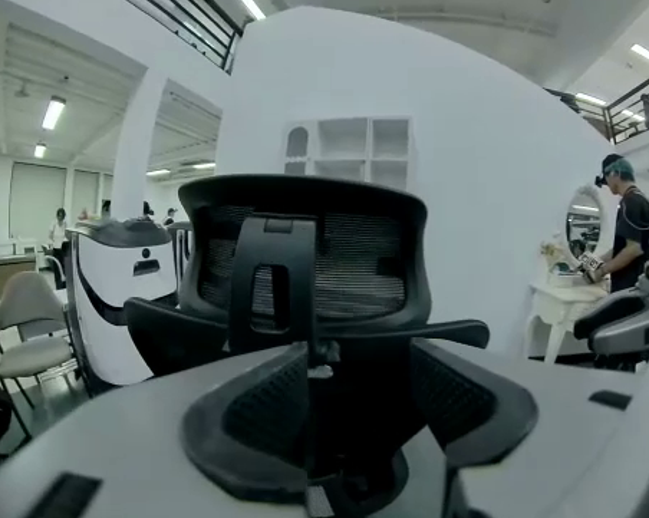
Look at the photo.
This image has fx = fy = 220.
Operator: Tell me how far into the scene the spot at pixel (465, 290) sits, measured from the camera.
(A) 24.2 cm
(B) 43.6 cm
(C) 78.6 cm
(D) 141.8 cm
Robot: (D)
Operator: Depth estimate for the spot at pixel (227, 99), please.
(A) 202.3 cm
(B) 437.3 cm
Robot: (A)
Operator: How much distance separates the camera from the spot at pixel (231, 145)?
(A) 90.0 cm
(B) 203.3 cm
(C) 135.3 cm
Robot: (B)
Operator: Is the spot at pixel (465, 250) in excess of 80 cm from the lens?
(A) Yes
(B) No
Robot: (A)
